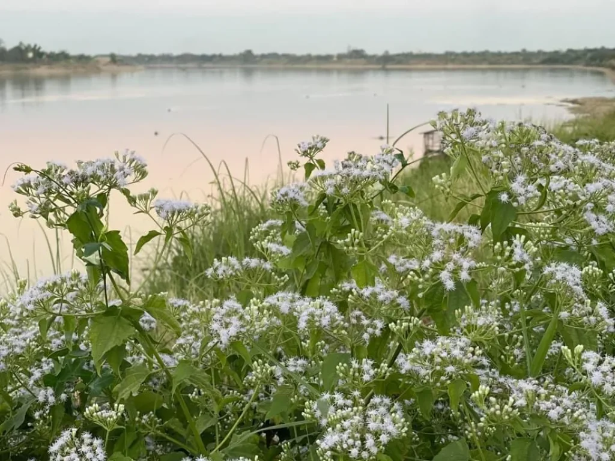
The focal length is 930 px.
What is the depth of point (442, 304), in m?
0.94
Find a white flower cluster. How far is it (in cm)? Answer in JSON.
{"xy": [74, 183], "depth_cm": 88.6}
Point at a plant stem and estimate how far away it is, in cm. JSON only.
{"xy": [178, 395], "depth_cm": 94.5}
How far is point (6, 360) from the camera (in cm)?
102.6
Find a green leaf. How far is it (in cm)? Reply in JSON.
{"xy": [543, 347], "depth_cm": 90.1}
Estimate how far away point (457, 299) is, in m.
0.93
